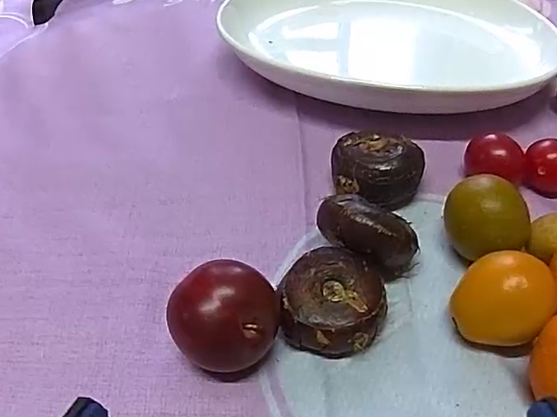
(1) Which way should the camera pan to bring the white oval plate at 407,42 to the centre of the view, right or left?
Solution: right
(2) To push the white oval plate at 407,42 off the nearer of the photo's left and right edges, which side of it do I poke, right or left?
Solution: left
